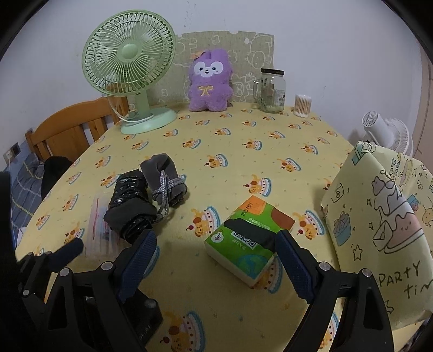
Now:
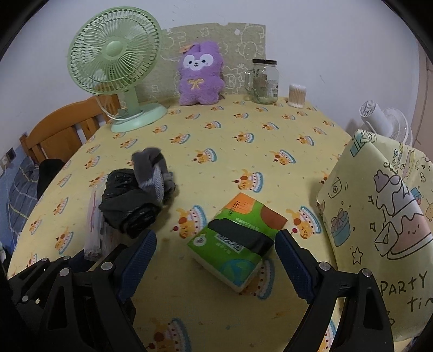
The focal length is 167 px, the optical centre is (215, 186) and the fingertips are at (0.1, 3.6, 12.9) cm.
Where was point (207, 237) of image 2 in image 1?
[224, 234]
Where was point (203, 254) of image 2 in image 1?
[220, 250]
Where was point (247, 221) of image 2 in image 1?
[259, 221]
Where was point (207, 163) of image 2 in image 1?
[219, 167]
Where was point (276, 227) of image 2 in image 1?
[285, 227]
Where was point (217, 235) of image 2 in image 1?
[233, 233]
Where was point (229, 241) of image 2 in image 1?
[244, 239]
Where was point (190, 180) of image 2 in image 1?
[203, 183]
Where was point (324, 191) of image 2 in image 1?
[328, 196]
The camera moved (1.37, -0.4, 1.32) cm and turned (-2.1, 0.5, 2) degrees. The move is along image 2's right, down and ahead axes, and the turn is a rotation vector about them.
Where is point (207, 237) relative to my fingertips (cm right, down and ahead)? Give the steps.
In image 1: (224, 234)
Lens distortion: small
With the camera's turn undone = (224, 234) rotated by (2.1, -0.5, -2) degrees = (224, 227)
Shift in x = 224 - 207 = 17 px
Pixels from centre = 224 - 215 = 9 px
Depth = (focal length × move right - pixels from centre × move ahead) / shift = (167 × 1.37 - 9 × 1.32) / 17 = (228.79 - 11.88) / 17 = 216.91 / 17 = 12.8 cm
Right of the camera = (x - centre x) × depth / focal length = (207 - 215) × 12.8 / 167 = -0.6 cm
Down from the camera = (y - centre y) × depth / focal length = (237 - 186) × 12.8 / 167 = 3.9 cm
From the fingertips = (right, down, depth) - fingertips = (-0.6, 3.9, 12.8) - (0.1, 3.6, 12.9) = (-0.7, 0.3, -0.1) cm
Between the fingers? yes
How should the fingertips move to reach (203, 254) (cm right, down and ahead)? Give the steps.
In image 1: (220, 250)
Lens distortion: small
With the camera's turn undone = (220, 250) rotated by (2.1, -0.5, -2) degrees = (221, 243)
Shift in x = 221 - 203 = 18 px
Pixels from centre = 221 - 215 = 6 px
Depth = (focal length × move right - pixels from centre × move ahead) / shift = (167 × 1.37 - 6 × 1.32) / 18 = (228.79 - 7.92) / 18 = 220.87 / 18 = 12.3 cm
Right of the camera ≈ -1.0 cm
Down from the camera ≈ 5.3 cm
From the fingertips = (right, down, depth) - fingertips = (-1.0, 5.3, 12.3) - (0.1, 3.6, 12.9) = (-1.1, 1.7, -0.6) cm
Between the fingers? maybe
